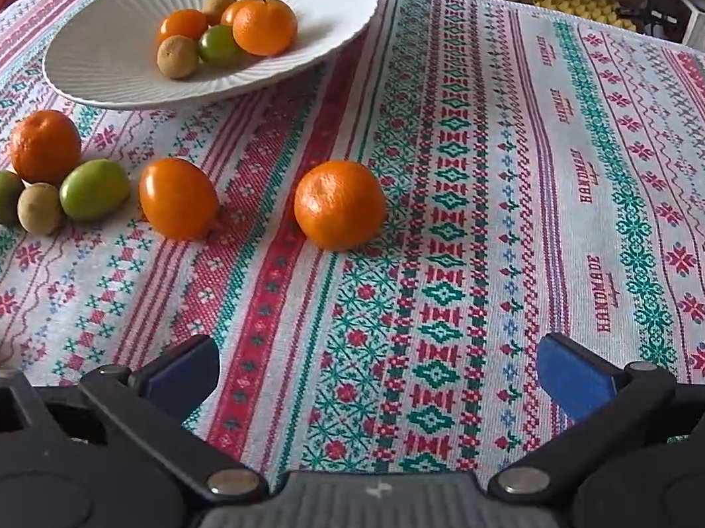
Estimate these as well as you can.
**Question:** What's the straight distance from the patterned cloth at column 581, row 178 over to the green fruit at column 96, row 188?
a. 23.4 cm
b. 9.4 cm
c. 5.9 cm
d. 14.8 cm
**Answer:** a

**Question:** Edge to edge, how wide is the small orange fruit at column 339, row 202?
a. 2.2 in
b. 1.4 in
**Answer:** b

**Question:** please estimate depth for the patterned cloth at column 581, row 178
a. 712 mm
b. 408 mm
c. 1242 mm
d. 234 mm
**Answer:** d

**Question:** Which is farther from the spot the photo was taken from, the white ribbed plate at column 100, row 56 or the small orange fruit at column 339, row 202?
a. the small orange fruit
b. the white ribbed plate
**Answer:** b

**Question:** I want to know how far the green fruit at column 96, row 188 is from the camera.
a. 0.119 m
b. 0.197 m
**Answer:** b

